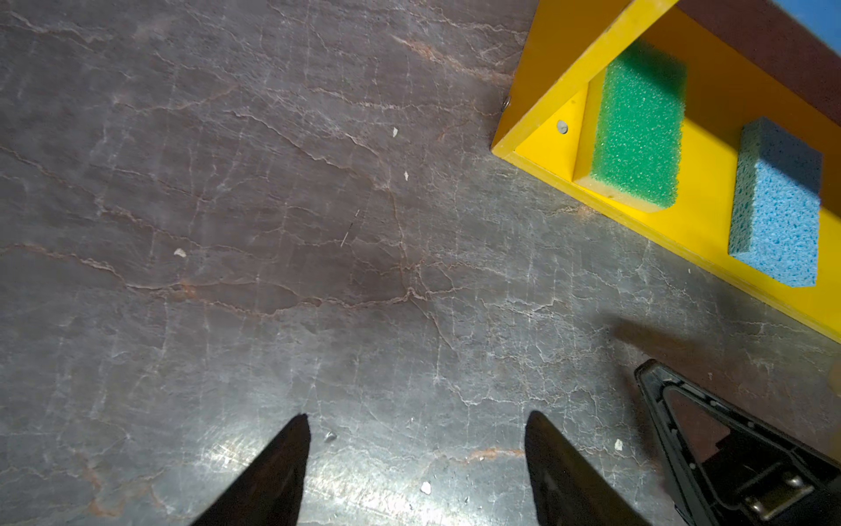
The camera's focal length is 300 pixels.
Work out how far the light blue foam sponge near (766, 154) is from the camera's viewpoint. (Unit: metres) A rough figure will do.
0.25 m
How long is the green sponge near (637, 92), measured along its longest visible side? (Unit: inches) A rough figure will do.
5 in
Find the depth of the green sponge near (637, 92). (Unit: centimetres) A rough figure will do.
21 cm
